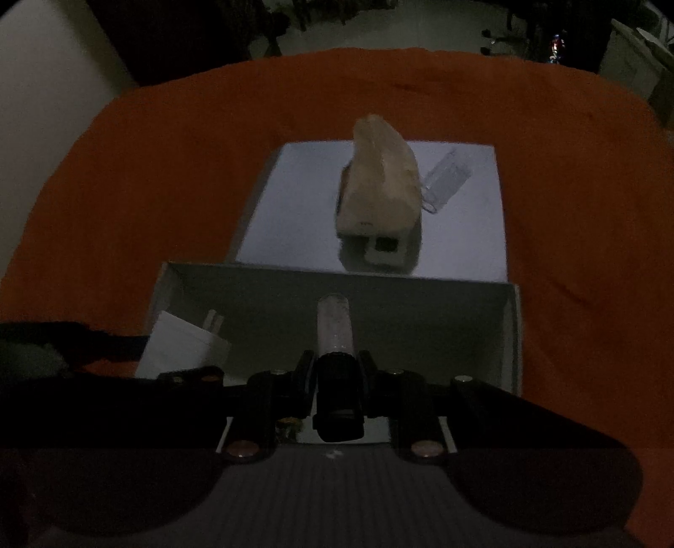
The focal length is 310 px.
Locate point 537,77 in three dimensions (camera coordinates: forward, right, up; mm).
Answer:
(492, 449, 495)

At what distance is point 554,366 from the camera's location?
11.63 inches

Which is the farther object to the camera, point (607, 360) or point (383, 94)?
point (383, 94)

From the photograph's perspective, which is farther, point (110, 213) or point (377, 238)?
point (110, 213)

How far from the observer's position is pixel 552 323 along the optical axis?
31.6 cm

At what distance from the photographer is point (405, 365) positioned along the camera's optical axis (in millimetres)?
330

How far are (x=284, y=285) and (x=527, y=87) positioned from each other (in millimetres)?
651

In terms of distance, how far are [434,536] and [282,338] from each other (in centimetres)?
34.7

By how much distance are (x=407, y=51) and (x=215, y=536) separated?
2.832 feet

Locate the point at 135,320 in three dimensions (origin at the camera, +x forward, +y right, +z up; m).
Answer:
(0.419, -0.332, -0.046)

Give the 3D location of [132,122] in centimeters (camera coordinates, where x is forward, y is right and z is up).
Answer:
(66.2, -62.0, 49.5)

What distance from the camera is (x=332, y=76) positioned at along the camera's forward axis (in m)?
0.593

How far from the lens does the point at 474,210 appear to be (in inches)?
14.68

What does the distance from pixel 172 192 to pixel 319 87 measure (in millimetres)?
383

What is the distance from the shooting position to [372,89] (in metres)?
0.550

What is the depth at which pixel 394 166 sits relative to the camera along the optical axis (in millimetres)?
345

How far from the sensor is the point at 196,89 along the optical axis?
0.660 meters

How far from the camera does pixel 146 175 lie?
1.791 feet

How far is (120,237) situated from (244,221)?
28.7 centimetres

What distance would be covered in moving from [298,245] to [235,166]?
24.6cm

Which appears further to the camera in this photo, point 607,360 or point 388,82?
point 388,82
